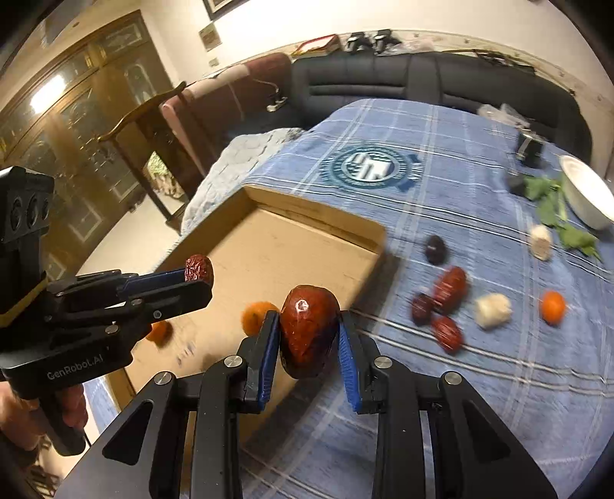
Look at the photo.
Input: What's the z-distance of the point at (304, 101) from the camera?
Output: 126.6cm
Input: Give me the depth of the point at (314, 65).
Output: 109.6cm
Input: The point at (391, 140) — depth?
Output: 35.9cm
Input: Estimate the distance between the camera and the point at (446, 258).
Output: 20.3cm
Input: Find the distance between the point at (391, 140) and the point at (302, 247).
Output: 26.8cm
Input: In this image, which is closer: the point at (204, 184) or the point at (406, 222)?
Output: The point at (406, 222)
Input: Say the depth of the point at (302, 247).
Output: 25.4cm
